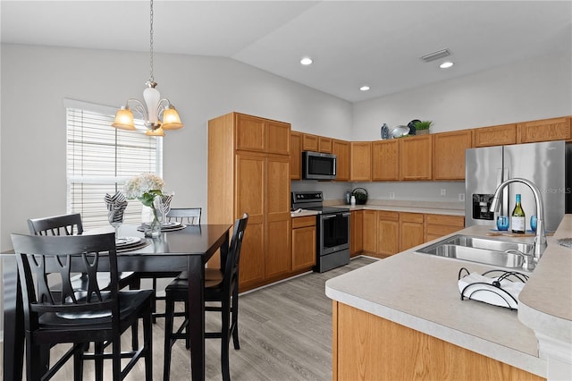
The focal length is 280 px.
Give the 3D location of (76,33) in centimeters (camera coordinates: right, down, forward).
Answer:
(-188, -141, 254)

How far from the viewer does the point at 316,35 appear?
3.25 m

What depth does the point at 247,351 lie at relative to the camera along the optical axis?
2.23 m

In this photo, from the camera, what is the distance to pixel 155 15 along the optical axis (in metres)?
2.50

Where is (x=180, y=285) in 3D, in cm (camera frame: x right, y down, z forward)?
(-70, 63, 187)

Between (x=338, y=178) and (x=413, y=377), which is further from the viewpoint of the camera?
(x=338, y=178)

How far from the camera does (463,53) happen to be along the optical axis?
3.68 m

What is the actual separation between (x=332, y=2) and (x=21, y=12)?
2.54 m

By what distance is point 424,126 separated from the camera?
474 centimetres

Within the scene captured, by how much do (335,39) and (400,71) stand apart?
1503mm

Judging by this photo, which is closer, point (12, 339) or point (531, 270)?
point (531, 270)

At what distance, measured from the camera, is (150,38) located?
284cm

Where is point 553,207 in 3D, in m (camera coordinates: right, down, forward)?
(2.96, 0.18, 3.13)

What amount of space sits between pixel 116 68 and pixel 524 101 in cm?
519

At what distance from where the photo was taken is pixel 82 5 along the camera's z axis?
2.21 metres

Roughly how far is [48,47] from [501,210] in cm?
499

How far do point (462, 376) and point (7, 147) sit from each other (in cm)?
346

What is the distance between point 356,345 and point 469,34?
3.69 metres

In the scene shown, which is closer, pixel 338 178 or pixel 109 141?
pixel 109 141

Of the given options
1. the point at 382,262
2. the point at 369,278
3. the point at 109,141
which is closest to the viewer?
the point at 369,278

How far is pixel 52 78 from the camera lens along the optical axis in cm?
266

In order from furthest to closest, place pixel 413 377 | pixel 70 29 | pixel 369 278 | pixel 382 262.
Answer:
1. pixel 70 29
2. pixel 382 262
3. pixel 369 278
4. pixel 413 377

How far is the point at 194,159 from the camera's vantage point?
3.55m
